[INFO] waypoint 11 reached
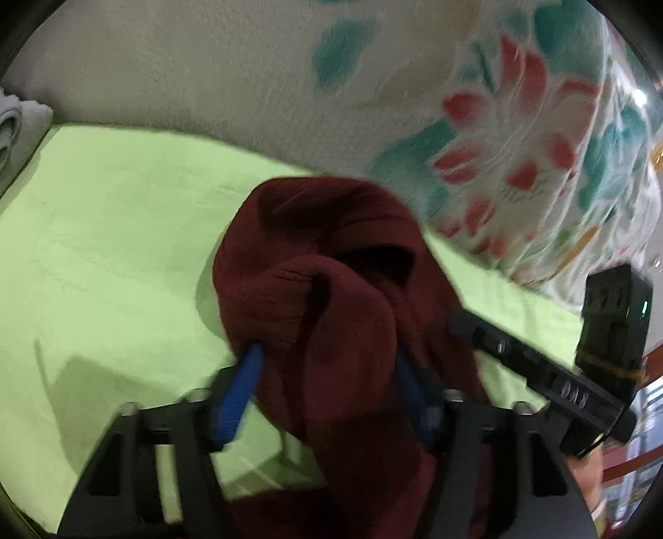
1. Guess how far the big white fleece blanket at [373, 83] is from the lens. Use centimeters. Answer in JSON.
{"result_cm": 12.0}
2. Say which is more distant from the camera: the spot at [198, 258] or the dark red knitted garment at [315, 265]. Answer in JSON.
{"result": "spot at [198, 258]"}
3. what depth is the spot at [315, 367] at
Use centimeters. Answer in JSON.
{"result_cm": 10.2}
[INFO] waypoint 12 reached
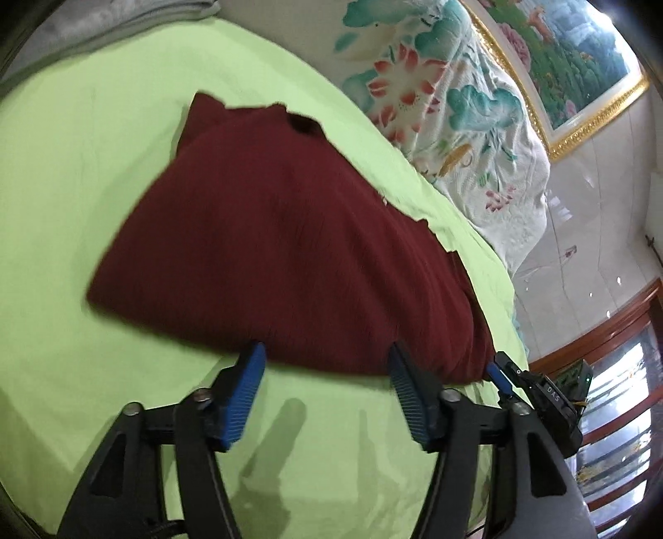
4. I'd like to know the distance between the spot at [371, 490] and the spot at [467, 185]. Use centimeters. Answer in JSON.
{"result_cm": 72.3}
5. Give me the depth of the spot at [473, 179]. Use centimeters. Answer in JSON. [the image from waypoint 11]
{"result_cm": 17.1}
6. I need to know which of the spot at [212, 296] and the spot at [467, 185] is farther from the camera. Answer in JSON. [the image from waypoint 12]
{"result": "spot at [467, 185]"}
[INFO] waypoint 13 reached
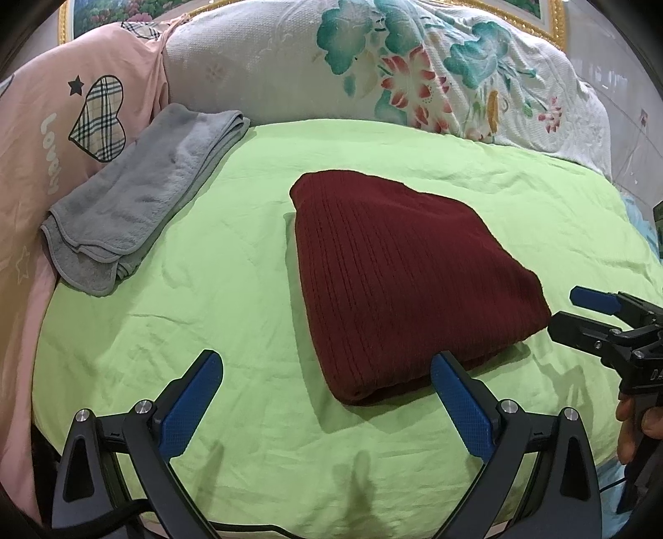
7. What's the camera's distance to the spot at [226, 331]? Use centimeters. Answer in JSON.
{"result_cm": 23.4}
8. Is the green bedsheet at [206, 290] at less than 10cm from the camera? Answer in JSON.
{"result": false}
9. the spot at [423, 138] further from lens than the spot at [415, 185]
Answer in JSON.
{"result": true}
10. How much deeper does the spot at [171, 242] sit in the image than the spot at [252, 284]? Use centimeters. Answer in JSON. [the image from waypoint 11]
{"result_cm": 2.4}
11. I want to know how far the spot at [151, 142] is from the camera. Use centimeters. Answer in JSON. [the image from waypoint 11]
{"result_cm": 13.2}
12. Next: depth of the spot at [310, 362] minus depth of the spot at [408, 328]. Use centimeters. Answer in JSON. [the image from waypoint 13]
{"result_cm": 4.0}
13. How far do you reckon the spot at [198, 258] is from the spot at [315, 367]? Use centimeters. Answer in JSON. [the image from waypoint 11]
{"result_cm": 8.7}
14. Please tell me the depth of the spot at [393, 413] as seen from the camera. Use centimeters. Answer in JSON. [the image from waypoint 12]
{"result_cm": 19.8}
